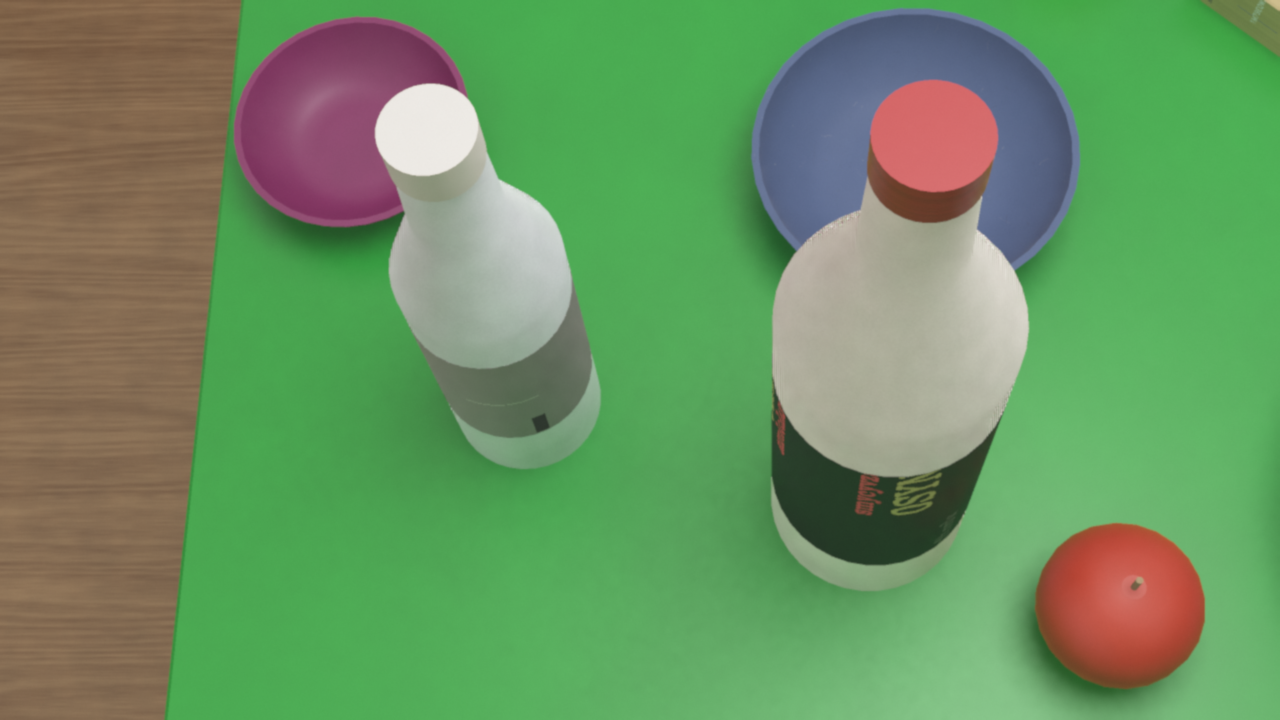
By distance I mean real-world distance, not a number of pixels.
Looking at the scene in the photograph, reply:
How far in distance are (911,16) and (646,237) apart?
0.477 ft

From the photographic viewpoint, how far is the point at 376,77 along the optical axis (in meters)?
0.772

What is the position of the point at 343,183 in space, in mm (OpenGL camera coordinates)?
(-129, 77, -757)

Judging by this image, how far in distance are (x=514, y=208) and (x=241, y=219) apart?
9.46 inches

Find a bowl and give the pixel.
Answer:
[332,117]

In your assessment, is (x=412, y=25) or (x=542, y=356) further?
(x=412, y=25)

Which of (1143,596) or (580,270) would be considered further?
(580,270)

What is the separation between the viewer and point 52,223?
1.756 metres

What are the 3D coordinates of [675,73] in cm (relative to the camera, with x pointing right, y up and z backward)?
(1.6, 12.7, -77.0)

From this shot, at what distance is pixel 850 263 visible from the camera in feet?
1.562

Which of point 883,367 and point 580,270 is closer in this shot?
point 883,367

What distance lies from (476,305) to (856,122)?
250 millimetres

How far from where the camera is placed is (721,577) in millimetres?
686

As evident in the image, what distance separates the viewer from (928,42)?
0.743 metres

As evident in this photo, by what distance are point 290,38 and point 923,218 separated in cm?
41.6

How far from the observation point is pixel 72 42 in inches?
72.15

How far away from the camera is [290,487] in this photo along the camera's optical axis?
71.2cm

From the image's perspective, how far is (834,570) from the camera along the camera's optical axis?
0.663m
